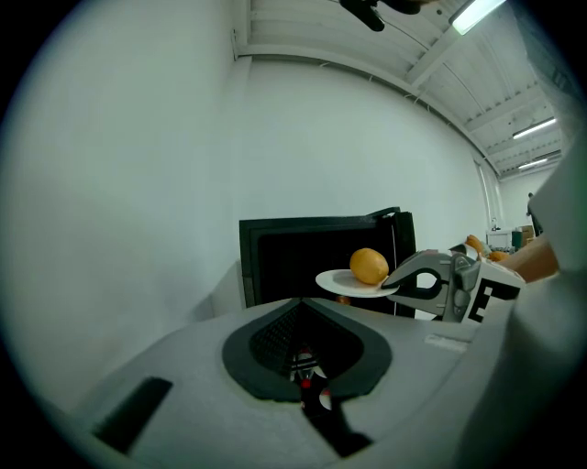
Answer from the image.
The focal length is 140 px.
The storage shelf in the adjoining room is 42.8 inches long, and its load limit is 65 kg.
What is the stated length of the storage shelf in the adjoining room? 42.8 inches
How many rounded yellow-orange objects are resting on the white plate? One
Who's farther from the camera here, the point at (200, 239) or the point at (377, 136)? The point at (377, 136)
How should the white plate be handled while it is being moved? It should be kept level and moved slowly so that nothing rolls off it.
what depth is the point at (397, 147) at
No need to be exact. ~0.88 meters
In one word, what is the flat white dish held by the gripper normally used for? Serving
What's the camera's distance to the plate at (344, 283)? No need to be exact. ~0.23 meters
